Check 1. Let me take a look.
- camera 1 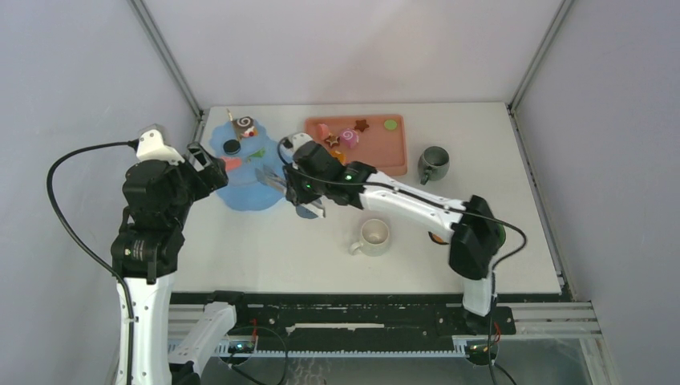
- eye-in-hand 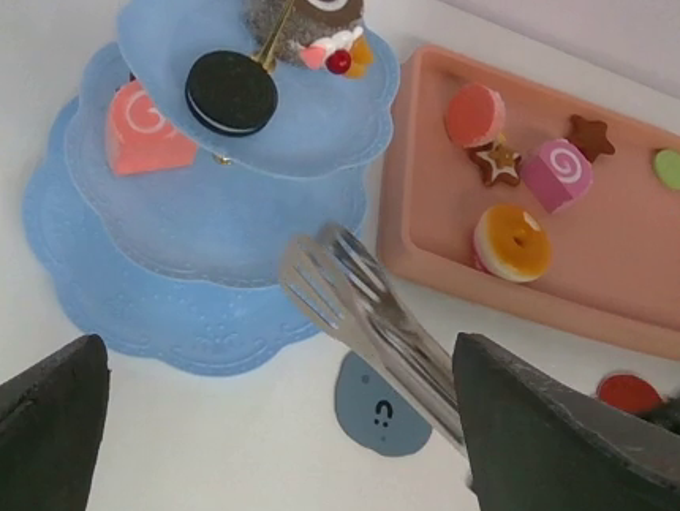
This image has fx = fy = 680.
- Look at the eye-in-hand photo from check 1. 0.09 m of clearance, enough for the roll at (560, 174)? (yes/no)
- yes
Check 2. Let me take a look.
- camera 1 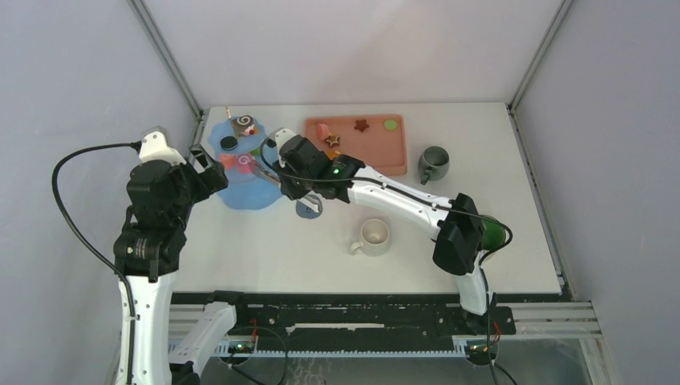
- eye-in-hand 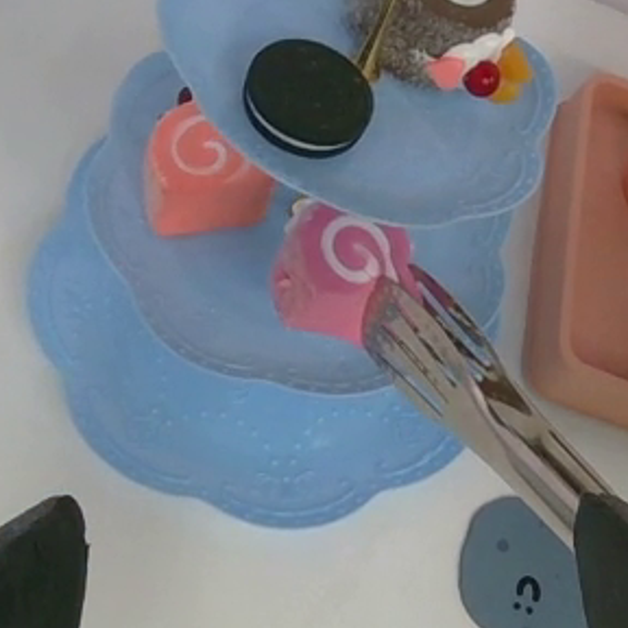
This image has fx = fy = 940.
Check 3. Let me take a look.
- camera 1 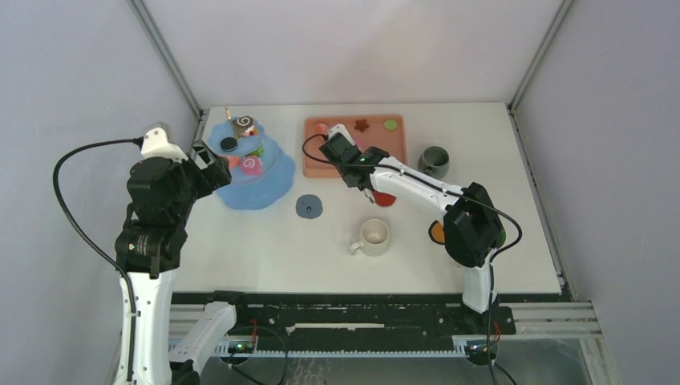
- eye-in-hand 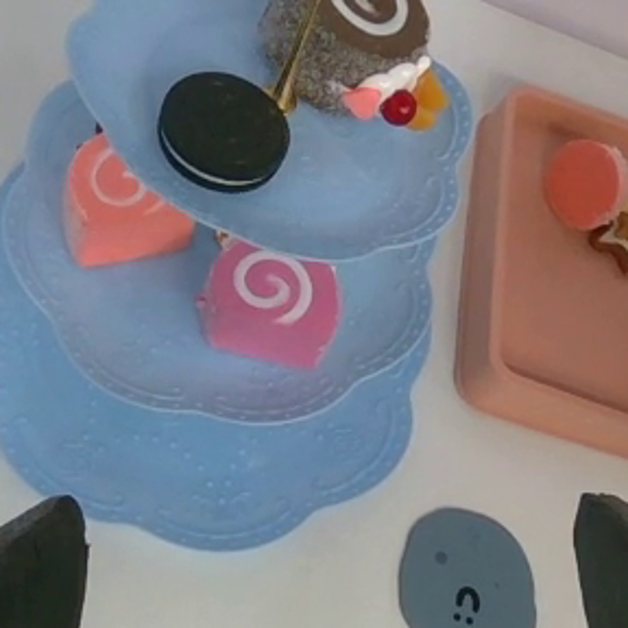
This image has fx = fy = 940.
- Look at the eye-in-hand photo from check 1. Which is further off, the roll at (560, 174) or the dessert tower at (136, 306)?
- the roll
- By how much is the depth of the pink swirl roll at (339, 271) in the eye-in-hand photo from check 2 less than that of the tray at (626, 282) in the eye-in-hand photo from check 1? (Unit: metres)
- 0.237 m
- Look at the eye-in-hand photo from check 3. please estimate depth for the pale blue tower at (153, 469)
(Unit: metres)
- approximately 0.495 m
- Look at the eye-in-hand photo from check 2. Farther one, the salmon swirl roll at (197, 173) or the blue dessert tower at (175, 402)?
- the blue dessert tower
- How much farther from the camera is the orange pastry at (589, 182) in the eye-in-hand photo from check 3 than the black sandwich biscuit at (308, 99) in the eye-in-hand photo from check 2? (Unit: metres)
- 0.274 m
